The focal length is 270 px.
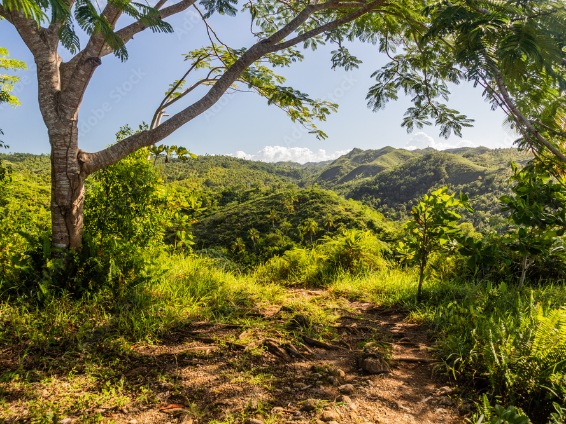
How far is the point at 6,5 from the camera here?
123 centimetres

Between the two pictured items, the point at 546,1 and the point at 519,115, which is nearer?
the point at 546,1

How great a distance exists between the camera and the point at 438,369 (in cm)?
211

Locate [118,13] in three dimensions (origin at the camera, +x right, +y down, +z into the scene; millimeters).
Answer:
(-1840, -2219, 3010)

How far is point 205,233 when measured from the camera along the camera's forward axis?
5664cm

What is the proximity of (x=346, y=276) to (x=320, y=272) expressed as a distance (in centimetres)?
48

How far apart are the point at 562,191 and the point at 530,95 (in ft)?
3.65

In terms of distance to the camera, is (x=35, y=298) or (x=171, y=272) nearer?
(x=35, y=298)

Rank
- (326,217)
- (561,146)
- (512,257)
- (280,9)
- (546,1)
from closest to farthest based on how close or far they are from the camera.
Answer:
(546,1)
(561,146)
(512,257)
(280,9)
(326,217)

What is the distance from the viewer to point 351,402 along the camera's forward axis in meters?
1.76

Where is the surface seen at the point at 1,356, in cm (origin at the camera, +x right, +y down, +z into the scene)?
(-219, 113, 208)

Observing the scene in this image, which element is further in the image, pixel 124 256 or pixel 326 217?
pixel 326 217

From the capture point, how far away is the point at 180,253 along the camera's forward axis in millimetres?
4872

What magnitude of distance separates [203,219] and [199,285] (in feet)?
193

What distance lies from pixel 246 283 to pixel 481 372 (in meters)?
2.95

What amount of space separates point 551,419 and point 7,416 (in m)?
3.03

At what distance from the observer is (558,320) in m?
1.85

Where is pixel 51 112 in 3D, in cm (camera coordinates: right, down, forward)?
(-241, -103, 280)

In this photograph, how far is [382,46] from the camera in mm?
4978

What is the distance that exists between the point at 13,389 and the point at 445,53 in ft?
19.9

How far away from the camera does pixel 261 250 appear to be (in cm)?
5004

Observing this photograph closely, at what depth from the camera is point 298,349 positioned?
2465 mm

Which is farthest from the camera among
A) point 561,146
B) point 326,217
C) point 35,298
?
point 326,217
